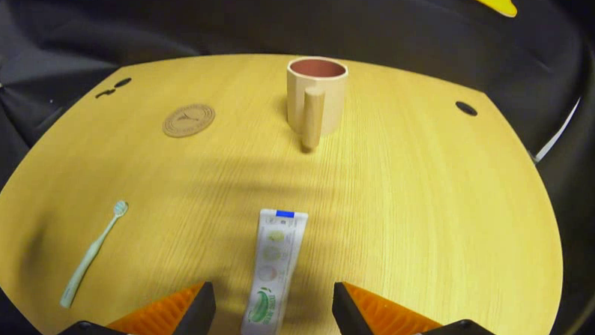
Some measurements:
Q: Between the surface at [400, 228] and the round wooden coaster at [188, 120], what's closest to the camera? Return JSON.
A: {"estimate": "surface at [400, 228]"}
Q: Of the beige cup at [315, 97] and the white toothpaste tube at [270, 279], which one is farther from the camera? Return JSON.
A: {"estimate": "beige cup"}
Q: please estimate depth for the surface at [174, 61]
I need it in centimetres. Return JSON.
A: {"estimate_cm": 56.4}
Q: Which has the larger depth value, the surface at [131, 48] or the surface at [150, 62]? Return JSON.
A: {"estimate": "surface at [150, 62]"}
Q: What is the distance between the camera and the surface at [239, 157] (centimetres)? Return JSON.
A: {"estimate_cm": 30.7}
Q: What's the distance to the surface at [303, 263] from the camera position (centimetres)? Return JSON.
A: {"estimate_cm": 21.3}
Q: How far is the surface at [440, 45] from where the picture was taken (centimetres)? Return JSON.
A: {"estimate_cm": 42.0}
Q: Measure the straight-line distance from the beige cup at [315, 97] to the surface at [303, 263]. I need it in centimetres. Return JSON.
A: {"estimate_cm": 19.3}
